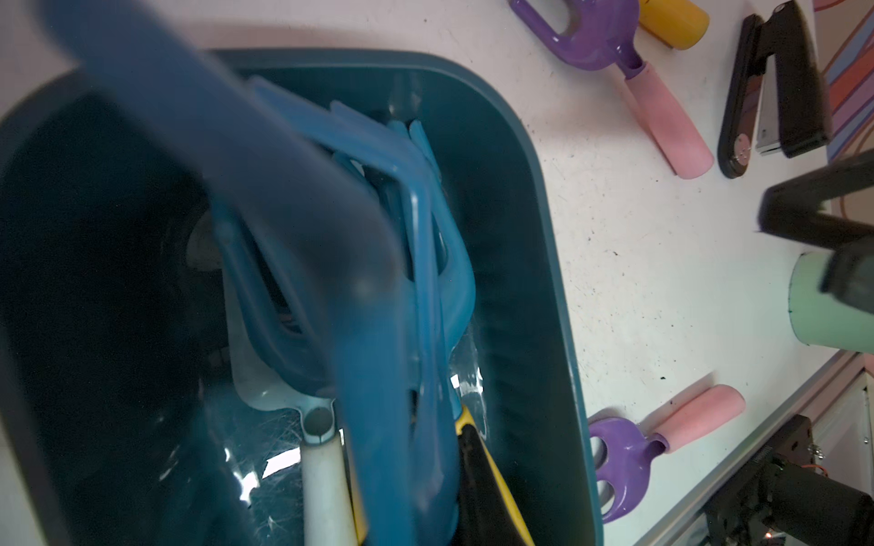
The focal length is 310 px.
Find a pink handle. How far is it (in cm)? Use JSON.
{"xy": [684, 149], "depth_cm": 24.2}
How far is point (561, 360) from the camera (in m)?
0.135
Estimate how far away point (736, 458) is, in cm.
31.1
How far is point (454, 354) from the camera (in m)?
0.181
